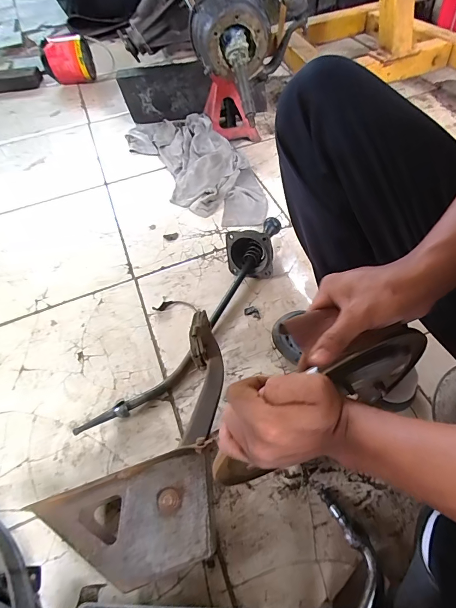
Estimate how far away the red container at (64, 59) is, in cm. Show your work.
Endpoints: (40, 59), (93, 59)
Real span ≈ 19.6 cm
Span in the image = 93 - 40 = 53 px
Focal length ≈ 360 px
Distance = focal length * real span / span in the image = 360 * 19.6 / 53 = 133.1 cm
